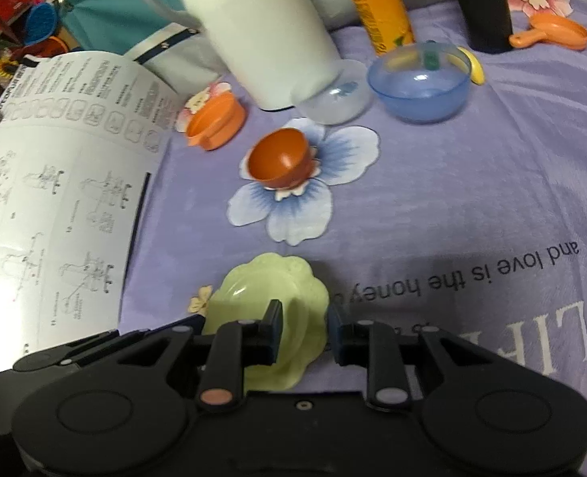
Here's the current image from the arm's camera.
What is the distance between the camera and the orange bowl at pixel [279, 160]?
30.1 cm
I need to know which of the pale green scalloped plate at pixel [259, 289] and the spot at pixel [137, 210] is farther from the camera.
The spot at pixel [137, 210]
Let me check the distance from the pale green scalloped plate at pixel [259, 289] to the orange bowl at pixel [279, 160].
16.6 cm
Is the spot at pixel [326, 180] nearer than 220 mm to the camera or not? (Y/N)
N
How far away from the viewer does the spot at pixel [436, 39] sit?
30.6 cm
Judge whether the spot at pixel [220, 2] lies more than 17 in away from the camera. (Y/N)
N
